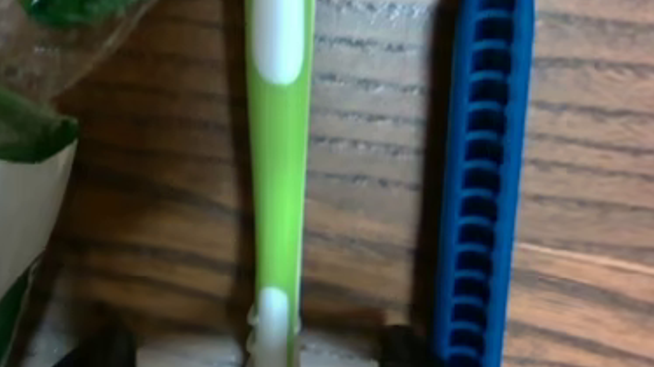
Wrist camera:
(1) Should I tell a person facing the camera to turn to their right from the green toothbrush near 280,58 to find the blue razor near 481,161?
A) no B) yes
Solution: A
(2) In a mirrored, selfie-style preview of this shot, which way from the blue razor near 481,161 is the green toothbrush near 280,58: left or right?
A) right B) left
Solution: A
